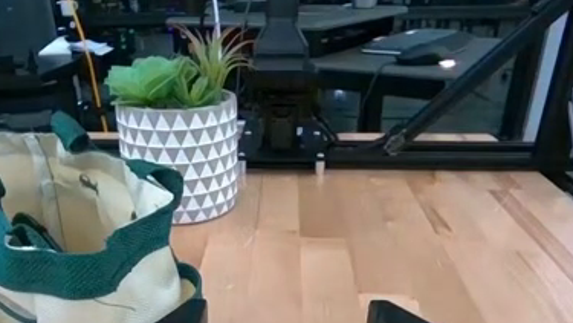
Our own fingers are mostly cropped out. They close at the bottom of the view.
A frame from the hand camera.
### what sideways move puts the gripper in line with the white patterned pot located at [182, 138]?
left 70 mm

### Along the line the hand is pointing, how far ahead of the fingertips does the white patterned pot located at [182, 138] lie?
approximately 410 mm

